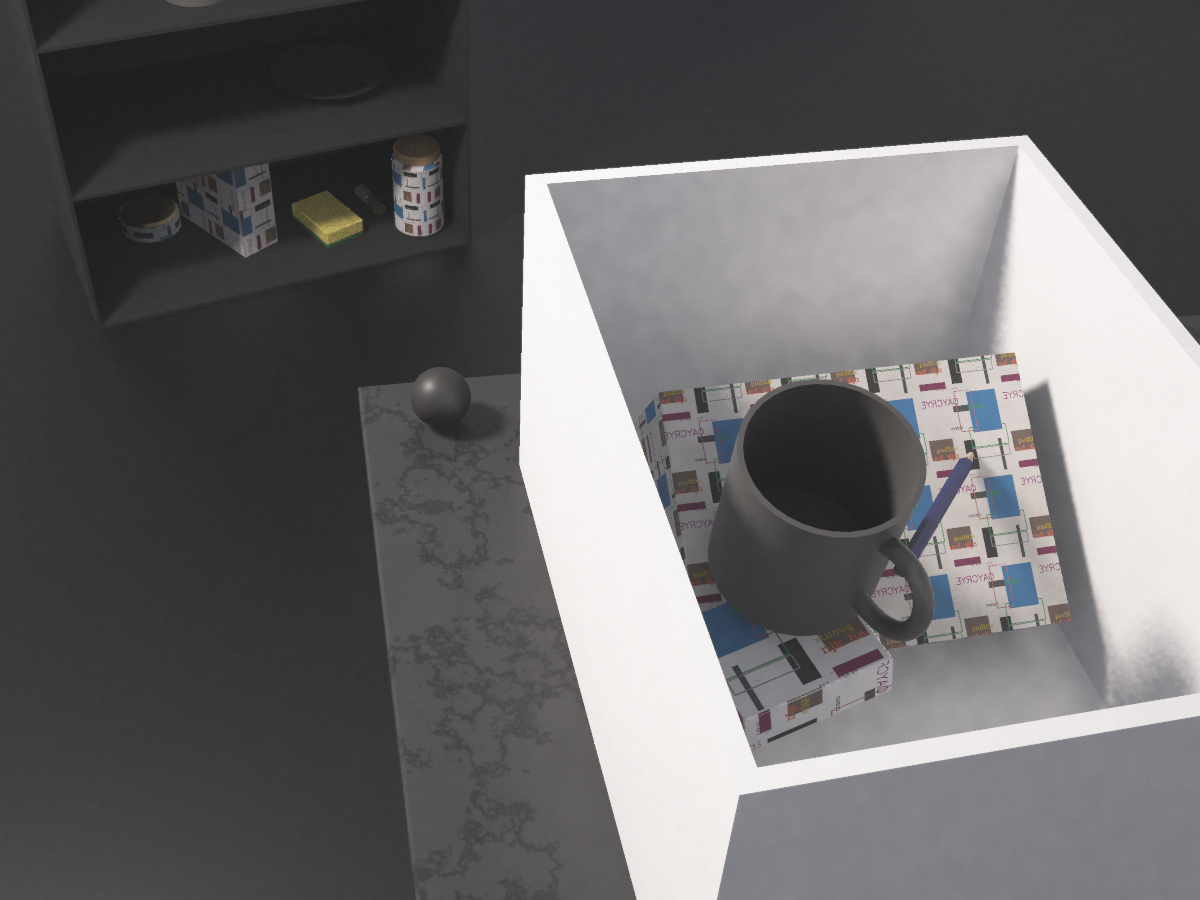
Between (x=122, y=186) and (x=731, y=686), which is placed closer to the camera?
(x=731, y=686)

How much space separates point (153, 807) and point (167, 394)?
2.068ft

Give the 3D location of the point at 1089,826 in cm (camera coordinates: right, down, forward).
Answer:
(19.9, 15.3, 58.5)

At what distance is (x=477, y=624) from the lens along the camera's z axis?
837mm

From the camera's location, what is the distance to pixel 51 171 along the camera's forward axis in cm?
198.1

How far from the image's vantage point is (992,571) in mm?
795

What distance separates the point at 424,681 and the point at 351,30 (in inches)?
63.13

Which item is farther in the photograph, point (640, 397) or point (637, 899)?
point (640, 397)

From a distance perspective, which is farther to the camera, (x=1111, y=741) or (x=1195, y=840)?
(x=1195, y=840)

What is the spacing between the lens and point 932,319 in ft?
3.010

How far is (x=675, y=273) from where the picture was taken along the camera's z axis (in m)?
0.844

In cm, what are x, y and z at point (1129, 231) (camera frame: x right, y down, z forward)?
(84.1, -34.7, 228.2)

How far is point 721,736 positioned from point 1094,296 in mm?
386

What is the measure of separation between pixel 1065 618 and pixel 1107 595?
2.7cm

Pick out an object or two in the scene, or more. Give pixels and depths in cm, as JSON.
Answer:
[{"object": "mug", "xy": [823, 483], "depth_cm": 75.6}, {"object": "box", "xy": [795, 672], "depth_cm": 70.9}]

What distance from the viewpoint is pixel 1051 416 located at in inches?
32.93

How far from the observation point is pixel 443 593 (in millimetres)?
853

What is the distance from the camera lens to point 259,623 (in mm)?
1614
